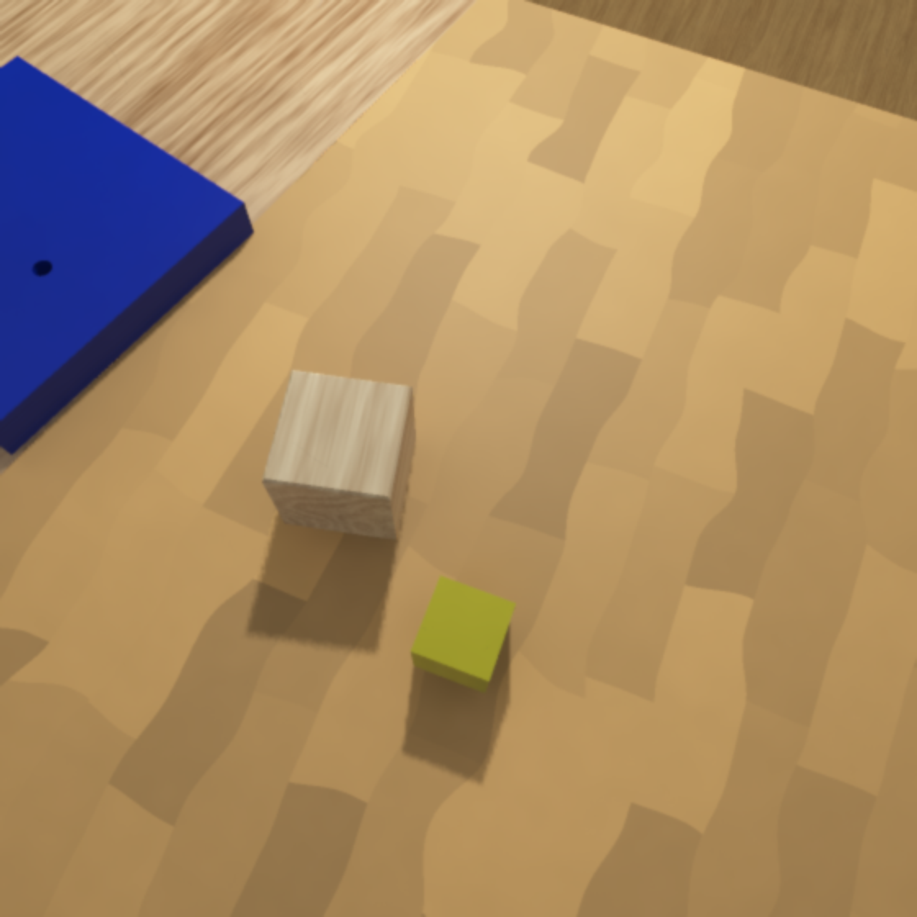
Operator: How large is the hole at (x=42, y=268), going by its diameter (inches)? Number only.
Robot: 0.4
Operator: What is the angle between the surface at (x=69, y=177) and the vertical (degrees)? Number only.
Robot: 90
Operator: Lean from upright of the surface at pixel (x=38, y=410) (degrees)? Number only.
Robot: 0
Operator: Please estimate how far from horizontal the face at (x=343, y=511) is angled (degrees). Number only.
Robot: 90
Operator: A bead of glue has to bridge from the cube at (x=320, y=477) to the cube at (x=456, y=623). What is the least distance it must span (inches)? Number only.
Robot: 1.3
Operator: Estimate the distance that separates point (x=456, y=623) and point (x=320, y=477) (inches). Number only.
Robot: 3.1
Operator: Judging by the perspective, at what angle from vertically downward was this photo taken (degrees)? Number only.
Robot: 24
